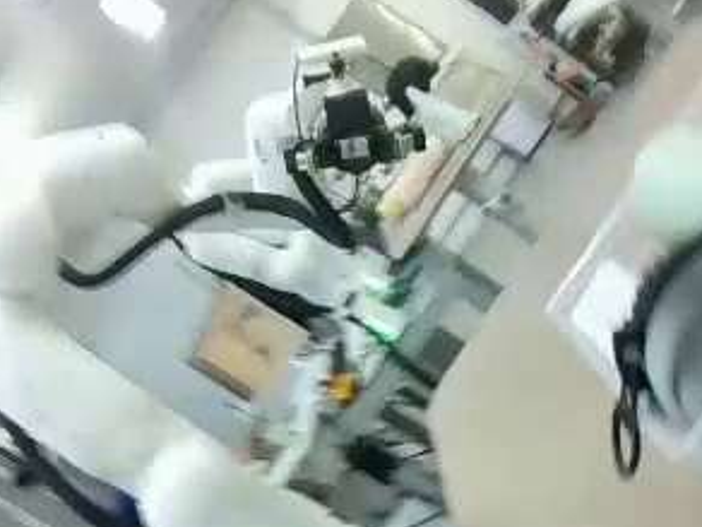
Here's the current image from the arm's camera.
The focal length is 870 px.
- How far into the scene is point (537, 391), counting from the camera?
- 29.5 inches
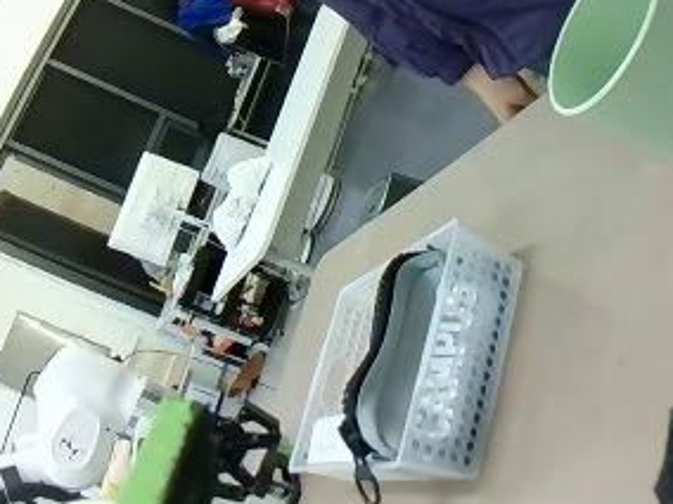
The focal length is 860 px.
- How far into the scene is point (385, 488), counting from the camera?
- 32.6 inches
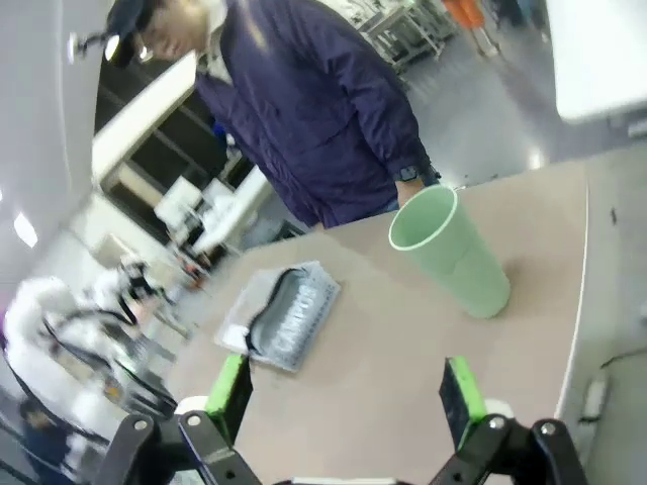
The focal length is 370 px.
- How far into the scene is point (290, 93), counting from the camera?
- 27.6 inches
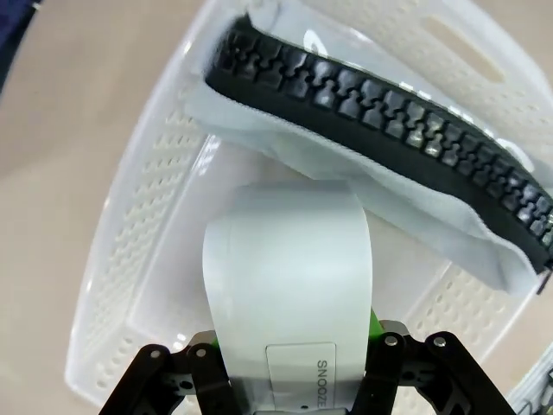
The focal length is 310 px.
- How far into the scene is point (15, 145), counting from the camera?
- 7.6 inches
